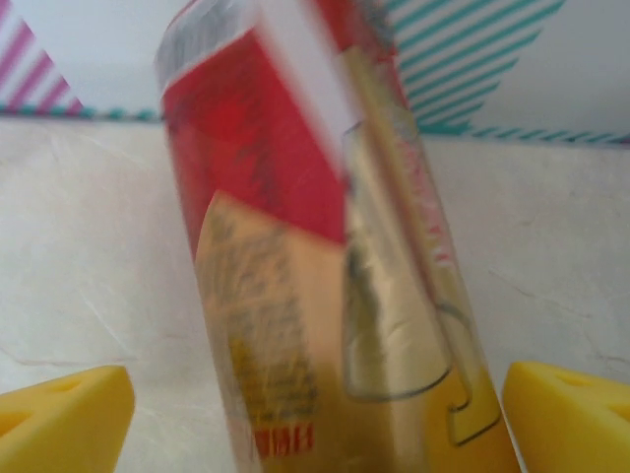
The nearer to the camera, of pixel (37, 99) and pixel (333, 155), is pixel (333, 155).
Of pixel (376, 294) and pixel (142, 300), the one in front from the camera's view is pixel (376, 294).
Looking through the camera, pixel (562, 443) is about 7.3 centimeters away.
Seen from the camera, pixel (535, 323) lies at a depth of 14.8 centimeters.
